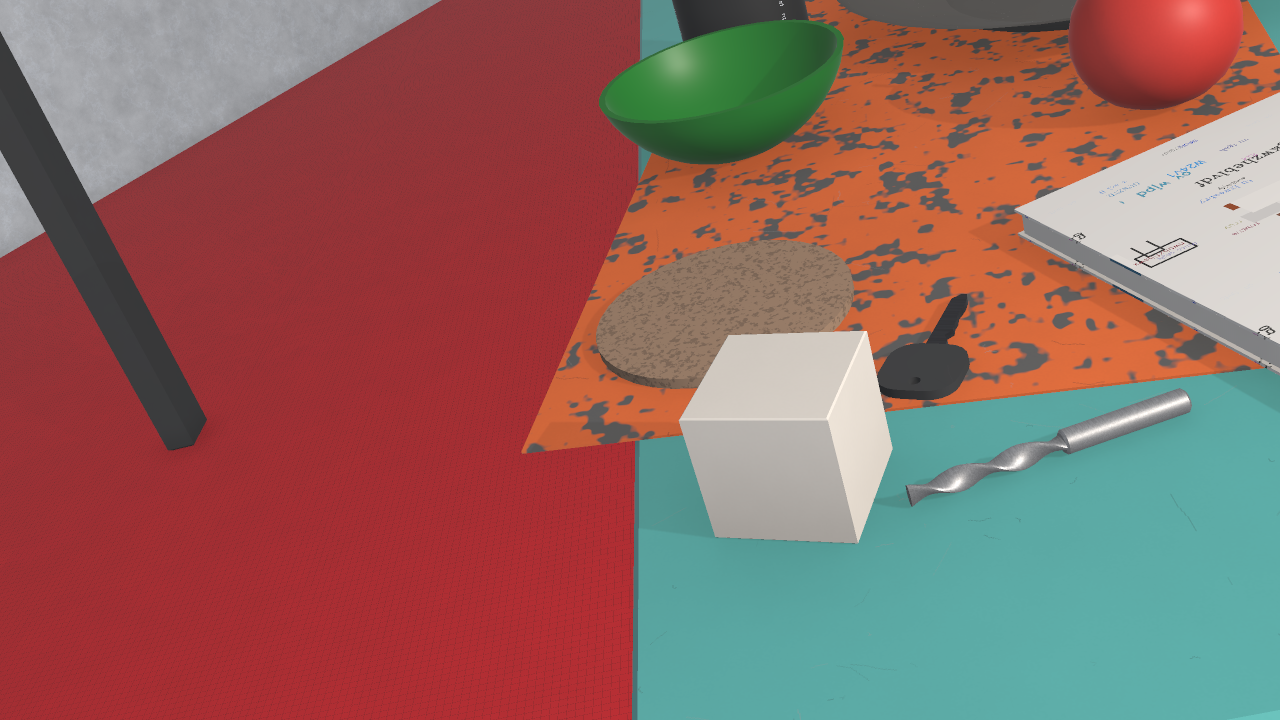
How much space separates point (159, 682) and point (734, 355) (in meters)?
1.315

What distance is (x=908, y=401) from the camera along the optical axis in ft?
1.320

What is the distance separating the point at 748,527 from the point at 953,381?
83mm

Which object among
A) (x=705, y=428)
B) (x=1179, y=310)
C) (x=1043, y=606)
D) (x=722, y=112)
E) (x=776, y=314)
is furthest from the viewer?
(x=722, y=112)

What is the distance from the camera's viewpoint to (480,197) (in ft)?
8.253

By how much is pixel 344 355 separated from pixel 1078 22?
5.604 feet

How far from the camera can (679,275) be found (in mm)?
508

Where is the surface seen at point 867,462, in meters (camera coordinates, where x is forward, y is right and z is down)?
(0.363, 0.063, 0.028)

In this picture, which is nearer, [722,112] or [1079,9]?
[1079,9]

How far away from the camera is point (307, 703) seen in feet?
4.573

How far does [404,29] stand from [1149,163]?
141.57 inches

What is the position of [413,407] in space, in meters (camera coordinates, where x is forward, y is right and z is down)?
(1.882, -0.325, 0.068)

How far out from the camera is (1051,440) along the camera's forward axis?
361 millimetres

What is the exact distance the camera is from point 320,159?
9.833 feet

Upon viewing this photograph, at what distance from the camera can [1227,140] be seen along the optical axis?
46.5cm

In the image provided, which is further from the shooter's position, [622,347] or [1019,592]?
[622,347]

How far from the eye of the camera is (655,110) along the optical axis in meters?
0.639
